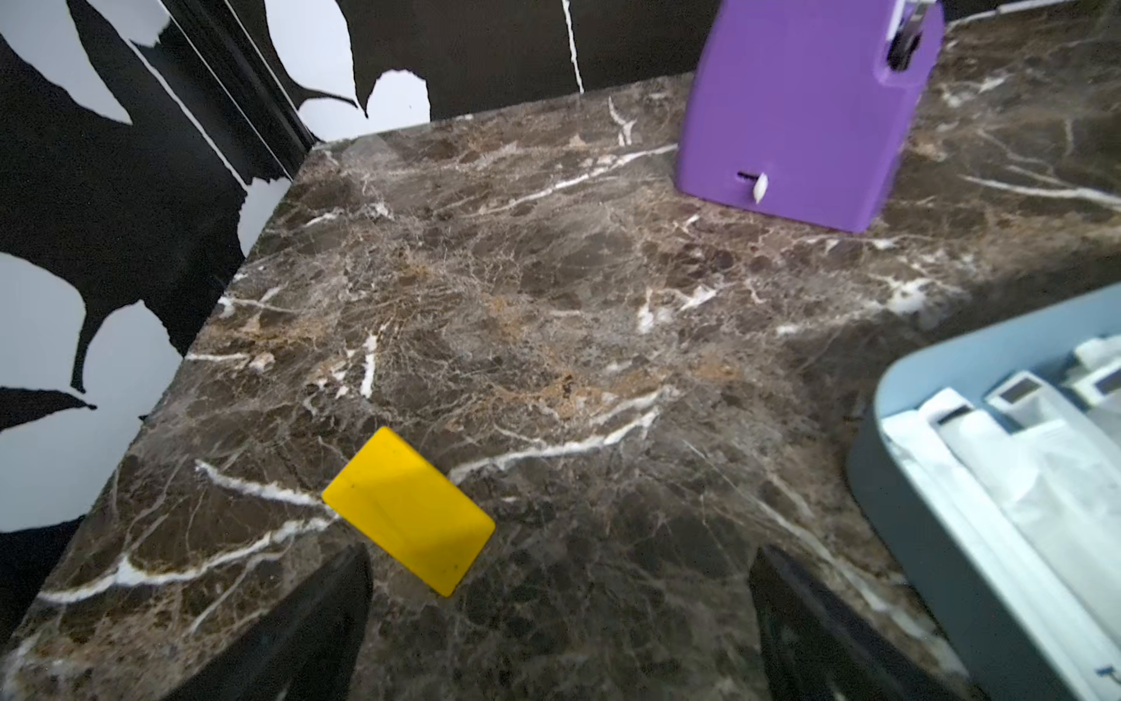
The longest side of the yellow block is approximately 2.2in.
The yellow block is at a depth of 5.4in.
